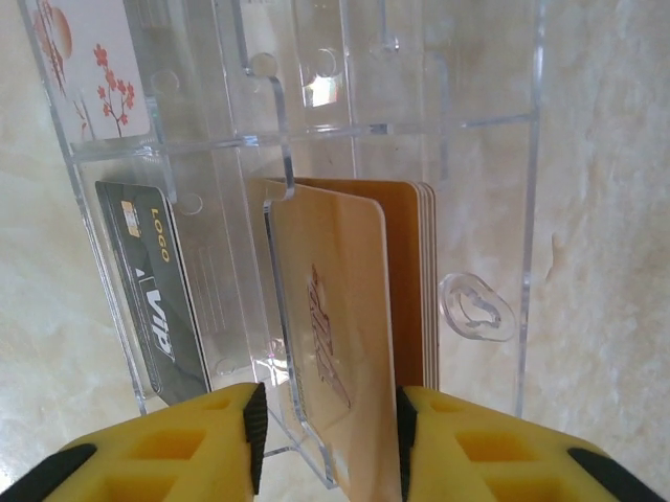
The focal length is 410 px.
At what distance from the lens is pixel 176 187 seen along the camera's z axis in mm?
152

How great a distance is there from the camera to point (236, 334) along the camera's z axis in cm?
17.7

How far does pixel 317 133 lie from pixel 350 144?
0.051 feet

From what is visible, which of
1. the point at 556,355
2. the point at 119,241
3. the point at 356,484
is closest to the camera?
the point at 356,484

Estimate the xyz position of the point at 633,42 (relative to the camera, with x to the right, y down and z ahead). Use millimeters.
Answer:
(165, -115, 221)

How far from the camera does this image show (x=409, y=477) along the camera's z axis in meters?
0.08

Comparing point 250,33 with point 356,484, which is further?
point 250,33

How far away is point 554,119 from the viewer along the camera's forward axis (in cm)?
21.4

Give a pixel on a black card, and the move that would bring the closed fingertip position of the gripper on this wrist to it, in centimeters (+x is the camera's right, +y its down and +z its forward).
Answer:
(157,303), offset (-5.6, -1.8, 3.9)

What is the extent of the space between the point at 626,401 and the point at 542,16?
286 millimetres

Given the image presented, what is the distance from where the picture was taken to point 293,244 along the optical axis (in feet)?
0.35

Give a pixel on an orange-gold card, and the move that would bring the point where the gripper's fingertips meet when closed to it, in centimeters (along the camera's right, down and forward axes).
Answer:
[345,345], offset (0.3, -1.4, -0.1)

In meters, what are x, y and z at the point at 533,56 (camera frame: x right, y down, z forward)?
(0.100, -0.096, 0.199)

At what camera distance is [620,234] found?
0.26 metres

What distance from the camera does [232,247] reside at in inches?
6.56

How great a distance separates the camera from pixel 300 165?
0.17 meters

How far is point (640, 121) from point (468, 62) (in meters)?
0.13

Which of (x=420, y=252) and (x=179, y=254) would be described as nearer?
(x=420, y=252)

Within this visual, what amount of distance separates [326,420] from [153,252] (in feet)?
0.23
